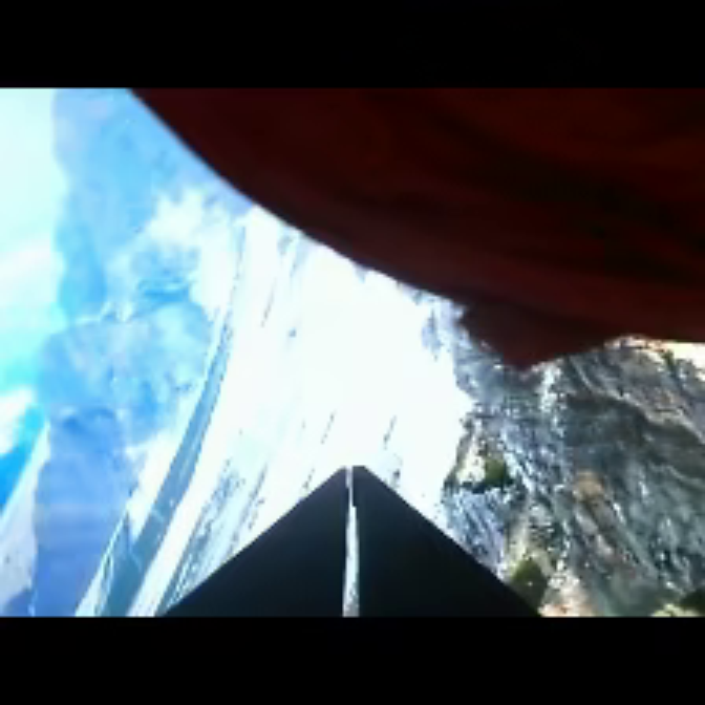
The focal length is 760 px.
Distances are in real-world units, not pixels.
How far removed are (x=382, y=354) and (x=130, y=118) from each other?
0.26 m

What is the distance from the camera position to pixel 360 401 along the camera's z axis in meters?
0.49

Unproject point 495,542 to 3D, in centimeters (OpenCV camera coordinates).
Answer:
(9.8, 10.4, 44.5)

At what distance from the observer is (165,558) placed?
1.649ft

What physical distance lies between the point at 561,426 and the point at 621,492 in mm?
49

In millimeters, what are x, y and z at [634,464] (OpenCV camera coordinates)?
(169, 54, 419)

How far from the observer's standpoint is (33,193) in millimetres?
557

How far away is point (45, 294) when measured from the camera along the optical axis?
545mm

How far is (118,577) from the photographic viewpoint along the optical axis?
19.98 inches

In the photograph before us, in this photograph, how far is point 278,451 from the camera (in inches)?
19.49

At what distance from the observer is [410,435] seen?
47.0cm

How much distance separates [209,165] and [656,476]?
1.131ft

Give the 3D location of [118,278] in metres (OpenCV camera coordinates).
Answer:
(-0.149, -0.062, 0.533)

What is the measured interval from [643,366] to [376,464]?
0.548ft

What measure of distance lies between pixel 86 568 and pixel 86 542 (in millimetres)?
17

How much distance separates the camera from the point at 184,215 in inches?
20.78

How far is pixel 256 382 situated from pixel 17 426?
0.18 m

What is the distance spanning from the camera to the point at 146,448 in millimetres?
517
